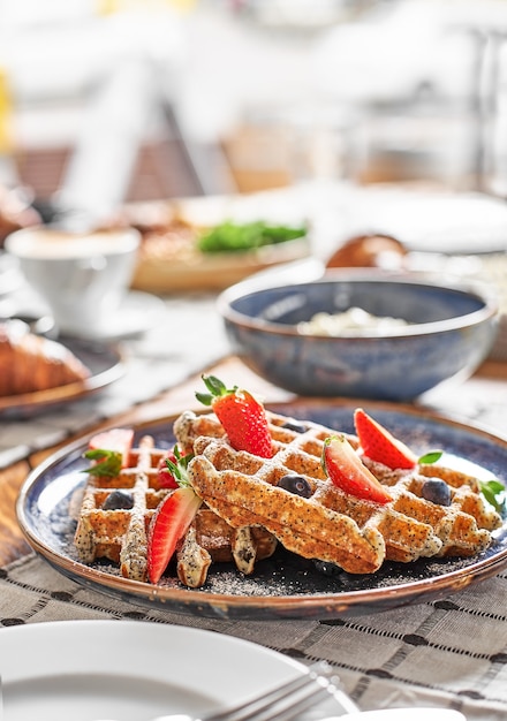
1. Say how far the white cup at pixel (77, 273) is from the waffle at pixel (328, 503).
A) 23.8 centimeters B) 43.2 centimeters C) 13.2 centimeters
B) 43.2 centimeters
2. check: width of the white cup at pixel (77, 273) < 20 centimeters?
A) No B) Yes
B) Yes
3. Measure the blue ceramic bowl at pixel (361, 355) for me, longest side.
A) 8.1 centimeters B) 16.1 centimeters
B) 16.1 centimeters
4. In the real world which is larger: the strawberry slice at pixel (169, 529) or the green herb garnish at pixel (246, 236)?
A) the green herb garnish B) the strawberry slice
A) the green herb garnish
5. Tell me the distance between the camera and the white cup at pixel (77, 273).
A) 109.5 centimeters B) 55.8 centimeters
A) 109.5 centimeters
